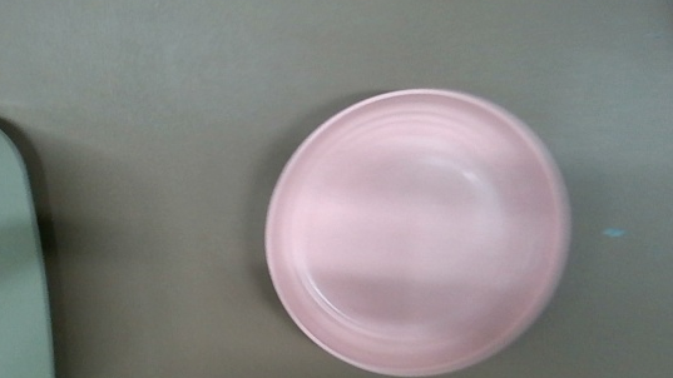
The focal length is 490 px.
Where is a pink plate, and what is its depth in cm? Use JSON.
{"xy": [419, 218], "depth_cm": 34.5}
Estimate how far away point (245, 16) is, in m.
0.318
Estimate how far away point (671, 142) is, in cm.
32.8
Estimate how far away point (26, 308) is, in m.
0.323
